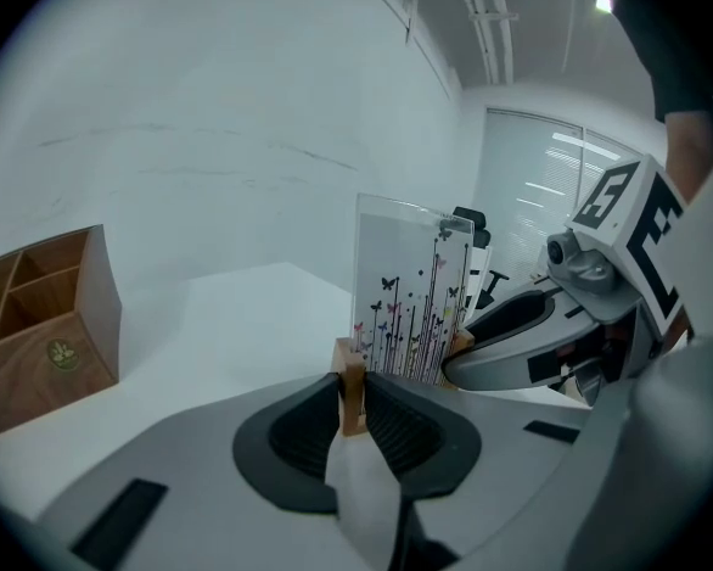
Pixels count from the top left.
[INFO] the surface at (x=358, y=304) or the surface at (x=437, y=132) farther away: The surface at (x=437, y=132).
[INFO] line length the small wooden block at pixel (x=349, y=370) to the surface at (x=198, y=216): 52.5 centimeters.
